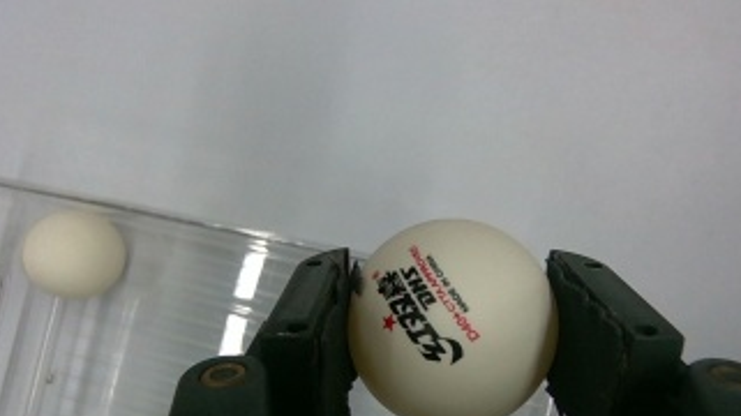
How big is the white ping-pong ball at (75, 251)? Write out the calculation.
Real span ~ 3.7 cm
Endpoints: (75, 211), (75, 296)
Apparent span = 296 - 211 = 85 px
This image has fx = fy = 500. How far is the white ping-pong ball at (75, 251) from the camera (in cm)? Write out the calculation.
Depth = focal length * real span / apparent span = 500 * 3.7 / 85 = 21.8 cm
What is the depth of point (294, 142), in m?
0.244
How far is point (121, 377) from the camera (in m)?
0.243
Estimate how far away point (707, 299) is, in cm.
23.0
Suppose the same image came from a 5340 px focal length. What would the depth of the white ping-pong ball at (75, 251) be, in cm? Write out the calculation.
Depth = focal length * real span / apparent span = 5340 * 3.7 / 85 = 232.4 cm
